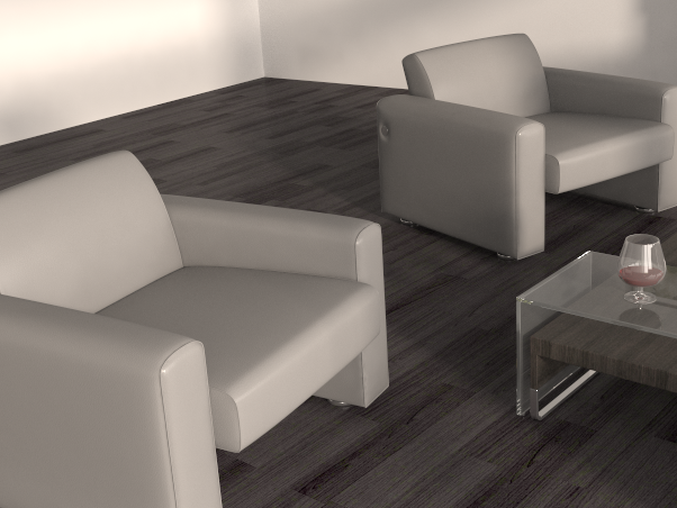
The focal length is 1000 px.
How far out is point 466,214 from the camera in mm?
3862

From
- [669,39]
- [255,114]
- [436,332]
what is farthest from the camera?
[255,114]

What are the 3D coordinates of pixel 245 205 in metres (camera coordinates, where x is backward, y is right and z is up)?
(-2.82, -0.26, 0.14)

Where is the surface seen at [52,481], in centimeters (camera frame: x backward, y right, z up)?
(-220, -64, -51)

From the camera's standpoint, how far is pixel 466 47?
13.9 feet

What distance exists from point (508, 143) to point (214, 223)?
1.28 metres

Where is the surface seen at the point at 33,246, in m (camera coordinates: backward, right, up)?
(-2.43, -0.75, 0.02)

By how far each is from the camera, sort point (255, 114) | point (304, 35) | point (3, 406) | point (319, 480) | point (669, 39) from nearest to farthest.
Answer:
point (3, 406) → point (319, 480) → point (669, 39) → point (255, 114) → point (304, 35)

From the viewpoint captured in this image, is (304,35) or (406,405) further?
(304,35)

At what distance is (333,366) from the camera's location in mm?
2378

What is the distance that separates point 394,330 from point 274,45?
194 inches

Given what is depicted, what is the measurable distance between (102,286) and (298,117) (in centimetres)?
397

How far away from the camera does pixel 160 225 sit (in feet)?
9.21

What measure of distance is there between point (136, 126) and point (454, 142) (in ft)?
10.6

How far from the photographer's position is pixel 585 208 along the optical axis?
14.2 ft

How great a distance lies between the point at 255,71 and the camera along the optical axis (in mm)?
7863

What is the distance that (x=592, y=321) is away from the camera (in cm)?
265

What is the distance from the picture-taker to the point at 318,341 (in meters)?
2.31

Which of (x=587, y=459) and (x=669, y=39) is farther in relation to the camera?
(x=669, y=39)

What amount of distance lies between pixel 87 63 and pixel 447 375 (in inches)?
177

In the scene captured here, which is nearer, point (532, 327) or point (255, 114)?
point (532, 327)

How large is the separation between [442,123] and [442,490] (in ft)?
5.91

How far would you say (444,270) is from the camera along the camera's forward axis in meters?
3.74
